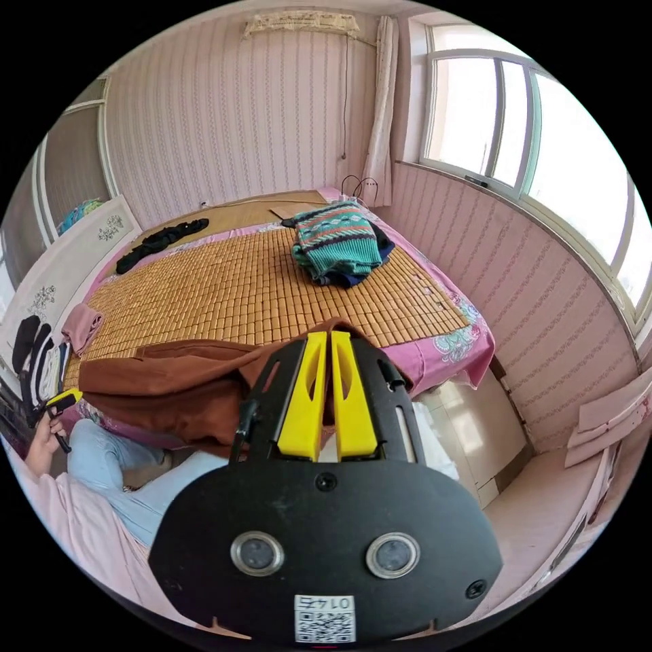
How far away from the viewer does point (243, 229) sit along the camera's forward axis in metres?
0.927

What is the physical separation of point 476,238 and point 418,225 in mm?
597

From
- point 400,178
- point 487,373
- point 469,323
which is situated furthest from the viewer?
point 400,178

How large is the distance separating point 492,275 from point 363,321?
0.986m

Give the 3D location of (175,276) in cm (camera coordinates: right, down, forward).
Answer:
(-67.7, -25.5, 67.3)

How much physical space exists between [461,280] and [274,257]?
3.941 ft

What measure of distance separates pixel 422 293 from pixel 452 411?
68.2cm

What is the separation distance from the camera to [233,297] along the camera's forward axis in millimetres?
566

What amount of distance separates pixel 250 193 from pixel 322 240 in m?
1.542

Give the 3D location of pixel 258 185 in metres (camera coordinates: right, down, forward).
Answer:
(-0.643, -1.394, 1.411)

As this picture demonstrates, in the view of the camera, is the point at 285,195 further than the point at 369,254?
Yes

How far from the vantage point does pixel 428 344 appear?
1.514 ft

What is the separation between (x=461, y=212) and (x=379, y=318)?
109.9 centimetres

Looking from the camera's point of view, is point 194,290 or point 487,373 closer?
point 194,290

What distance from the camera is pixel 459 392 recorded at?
887 mm

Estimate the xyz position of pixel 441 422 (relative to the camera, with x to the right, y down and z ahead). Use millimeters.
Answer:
(579, 445, 791)

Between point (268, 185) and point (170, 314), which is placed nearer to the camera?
point (170, 314)

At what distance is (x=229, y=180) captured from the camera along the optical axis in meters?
1.290

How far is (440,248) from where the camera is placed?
1.199 meters

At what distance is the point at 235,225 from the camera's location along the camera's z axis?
3.236ft

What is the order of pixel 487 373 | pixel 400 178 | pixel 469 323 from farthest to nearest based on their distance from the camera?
pixel 400 178, pixel 487 373, pixel 469 323

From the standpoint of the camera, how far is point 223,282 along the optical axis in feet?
2.034

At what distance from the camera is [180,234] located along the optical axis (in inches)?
37.49
